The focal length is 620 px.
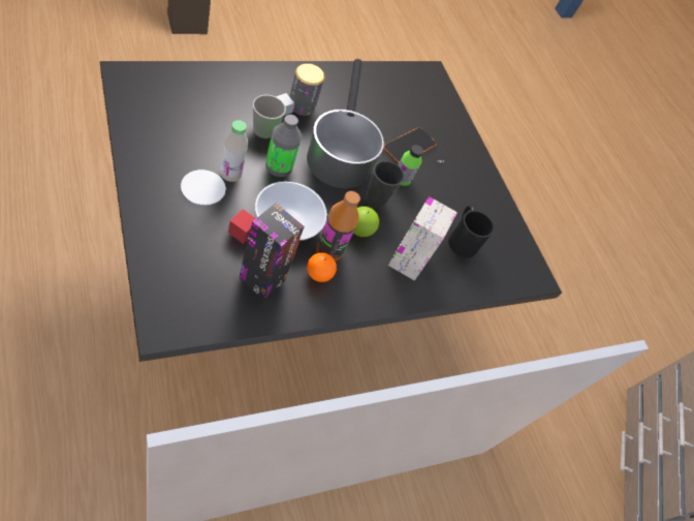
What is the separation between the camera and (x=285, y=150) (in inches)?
54.57

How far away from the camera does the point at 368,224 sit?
54.35 inches

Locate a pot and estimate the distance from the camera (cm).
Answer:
(345, 143), 157.3 cm

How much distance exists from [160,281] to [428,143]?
0.807 meters

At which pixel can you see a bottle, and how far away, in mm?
(411, 163), 1489 mm

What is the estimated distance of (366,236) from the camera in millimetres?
1405

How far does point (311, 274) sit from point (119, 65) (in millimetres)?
749

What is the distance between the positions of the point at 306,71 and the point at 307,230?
420mm

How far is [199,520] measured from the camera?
5.154ft

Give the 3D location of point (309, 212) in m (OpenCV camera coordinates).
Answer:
(-0.087, -0.110, 1.408)

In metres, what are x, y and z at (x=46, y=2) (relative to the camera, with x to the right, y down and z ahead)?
(-1.228, -1.056, 2.463)

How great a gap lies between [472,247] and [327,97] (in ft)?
1.876

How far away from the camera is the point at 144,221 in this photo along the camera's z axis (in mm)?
1293

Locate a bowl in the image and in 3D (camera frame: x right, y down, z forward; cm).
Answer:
[295, 205], at (-11.8, -12.7, 141.5)

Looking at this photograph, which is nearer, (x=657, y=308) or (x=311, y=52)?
(x=657, y=308)

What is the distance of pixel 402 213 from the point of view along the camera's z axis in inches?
59.05

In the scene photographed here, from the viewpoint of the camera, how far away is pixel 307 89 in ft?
4.979

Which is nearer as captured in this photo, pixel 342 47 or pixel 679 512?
pixel 679 512

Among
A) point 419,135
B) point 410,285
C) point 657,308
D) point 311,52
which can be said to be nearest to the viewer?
point 410,285

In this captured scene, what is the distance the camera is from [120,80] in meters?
1.493
